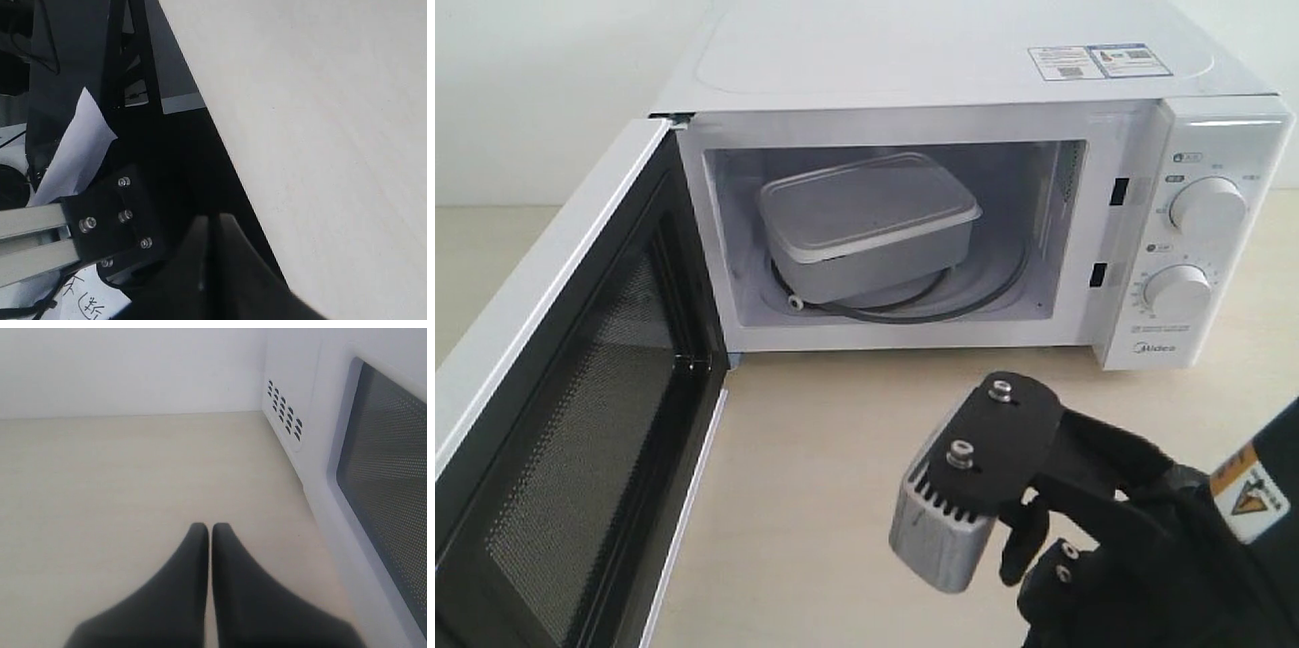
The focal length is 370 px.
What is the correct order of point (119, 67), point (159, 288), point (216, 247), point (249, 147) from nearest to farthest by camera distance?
point (159, 288) → point (216, 247) → point (249, 147) → point (119, 67)

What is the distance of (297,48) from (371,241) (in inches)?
5.94

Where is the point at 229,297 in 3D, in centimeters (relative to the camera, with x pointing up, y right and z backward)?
(-2.7, 0.3, -7.4)

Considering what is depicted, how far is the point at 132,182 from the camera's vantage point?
0.275 meters

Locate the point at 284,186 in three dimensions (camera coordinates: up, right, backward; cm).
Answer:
(-2.0, 5.4, -28.1)

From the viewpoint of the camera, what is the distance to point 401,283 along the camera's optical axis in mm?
247

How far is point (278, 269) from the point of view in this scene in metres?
0.289

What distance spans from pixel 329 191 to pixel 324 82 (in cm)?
8.0

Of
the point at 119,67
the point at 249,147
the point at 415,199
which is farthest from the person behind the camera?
the point at 119,67

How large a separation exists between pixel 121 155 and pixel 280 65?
16.3 centimetres

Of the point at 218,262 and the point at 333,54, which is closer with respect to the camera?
the point at 218,262

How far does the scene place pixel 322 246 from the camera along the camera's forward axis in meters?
0.267

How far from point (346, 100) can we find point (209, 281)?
0.216 m

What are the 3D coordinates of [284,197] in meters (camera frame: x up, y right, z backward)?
(-0.029, 0.053, -0.280)

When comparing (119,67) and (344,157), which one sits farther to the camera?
(119,67)

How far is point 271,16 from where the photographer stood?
0.292m

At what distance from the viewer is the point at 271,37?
0.292m

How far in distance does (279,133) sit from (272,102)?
25 millimetres

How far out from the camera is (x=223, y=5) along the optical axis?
310mm

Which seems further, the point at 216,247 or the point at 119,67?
the point at 119,67

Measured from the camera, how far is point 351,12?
0.267 meters

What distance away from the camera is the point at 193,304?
7.0 centimetres

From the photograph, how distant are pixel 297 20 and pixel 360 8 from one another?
4.5cm
